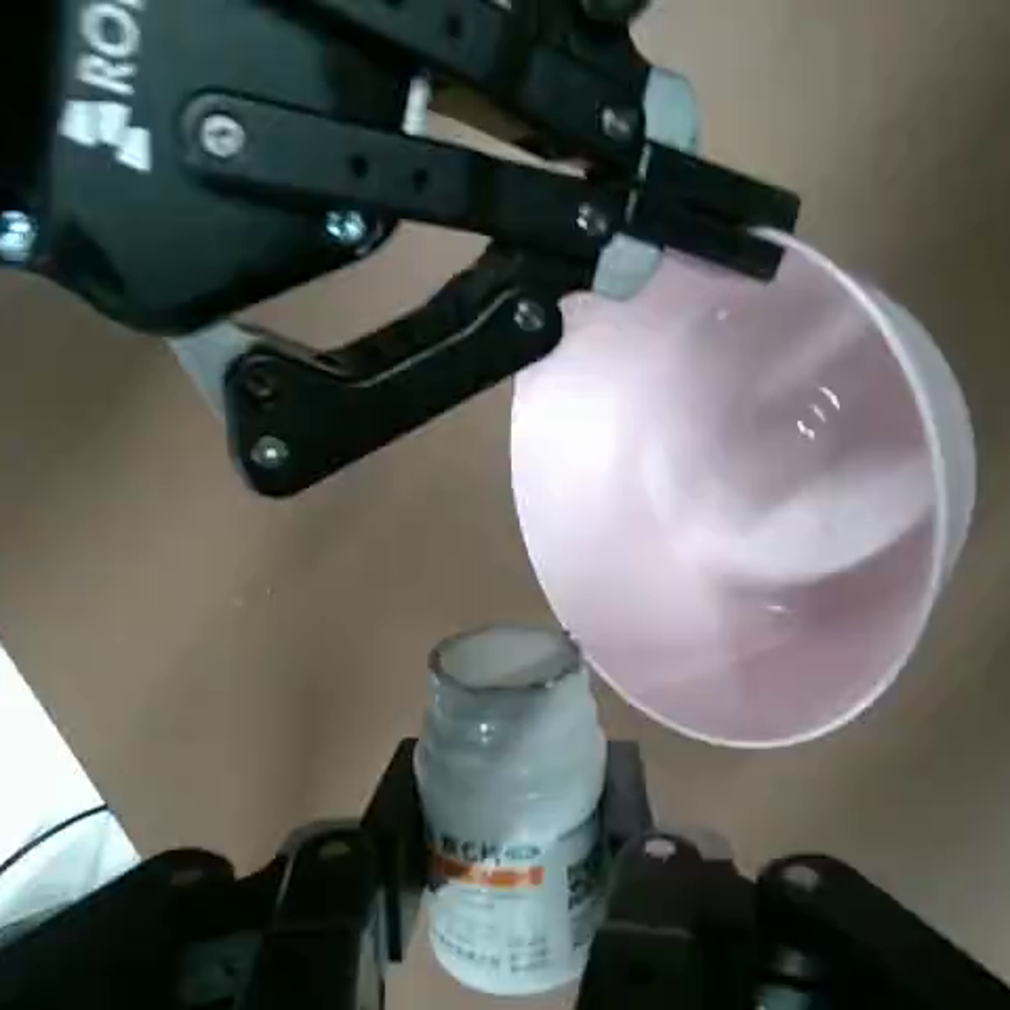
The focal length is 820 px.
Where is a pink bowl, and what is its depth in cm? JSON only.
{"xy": [739, 495], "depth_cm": 22.6}
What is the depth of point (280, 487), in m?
0.133
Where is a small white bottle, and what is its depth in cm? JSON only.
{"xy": [510, 811], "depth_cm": 12.1}
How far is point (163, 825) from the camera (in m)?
0.546
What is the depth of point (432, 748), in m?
0.126
